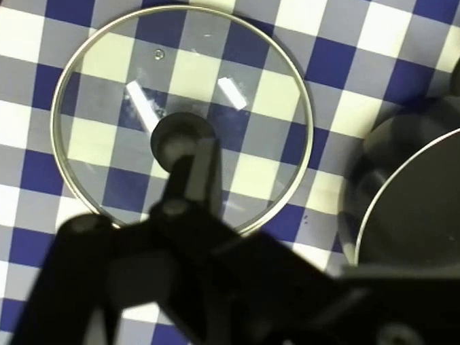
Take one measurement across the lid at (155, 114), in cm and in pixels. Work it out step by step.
Actual size ≈ 24.5 cm
Endpoints: (51, 110), (311, 122)
Size in pixels = √((311 − 51)² + (122 − 110)²) = 260 px
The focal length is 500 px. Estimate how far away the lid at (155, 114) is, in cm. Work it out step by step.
Distance from the camera = focal length × actual size ÷ size in pixels = 500 × 24.5 ÷ 260 = 47.1 cm
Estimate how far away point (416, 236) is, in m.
0.504
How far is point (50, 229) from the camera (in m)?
0.505
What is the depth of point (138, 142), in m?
0.481
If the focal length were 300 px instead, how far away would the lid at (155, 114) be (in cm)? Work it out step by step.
Distance from the camera = focal length × actual size ÷ size in pixels = 300 × 24.5 ÷ 260 = 28.3 cm
